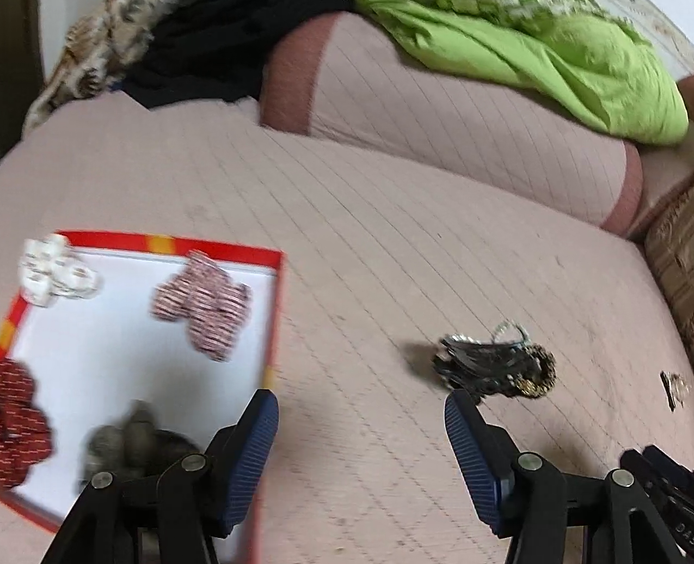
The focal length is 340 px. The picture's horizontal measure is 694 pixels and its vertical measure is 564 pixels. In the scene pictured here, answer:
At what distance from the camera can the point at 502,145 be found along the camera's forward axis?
50.0 centimetres

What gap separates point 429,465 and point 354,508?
6.9cm

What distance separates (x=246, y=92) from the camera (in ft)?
1.773

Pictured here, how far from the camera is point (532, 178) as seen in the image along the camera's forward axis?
20.71 inches

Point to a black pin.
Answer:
(673, 389)

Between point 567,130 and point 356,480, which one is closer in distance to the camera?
point 356,480

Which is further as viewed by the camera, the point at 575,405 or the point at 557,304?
the point at 557,304

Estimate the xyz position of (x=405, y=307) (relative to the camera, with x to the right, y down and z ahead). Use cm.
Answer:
(5.7, 2.4, 32.1)

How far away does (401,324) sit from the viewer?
307 millimetres

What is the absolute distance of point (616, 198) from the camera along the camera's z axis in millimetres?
515

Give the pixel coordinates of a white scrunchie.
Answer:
(55, 275)

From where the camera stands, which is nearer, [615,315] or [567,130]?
[615,315]

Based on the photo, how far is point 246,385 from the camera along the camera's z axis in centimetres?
23.3

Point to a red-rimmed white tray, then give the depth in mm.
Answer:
(251, 256), 296 mm

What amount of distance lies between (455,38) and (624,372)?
0.538 meters

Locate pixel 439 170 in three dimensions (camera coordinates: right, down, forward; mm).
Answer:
(151, -188, 521)

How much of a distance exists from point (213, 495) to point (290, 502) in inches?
6.45

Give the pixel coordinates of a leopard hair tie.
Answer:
(493, 367)

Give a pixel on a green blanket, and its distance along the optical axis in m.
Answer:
(540,49), 0.397 m

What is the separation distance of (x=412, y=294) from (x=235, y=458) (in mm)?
279

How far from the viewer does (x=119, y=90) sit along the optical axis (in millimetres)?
503

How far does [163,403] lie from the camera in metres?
0.208
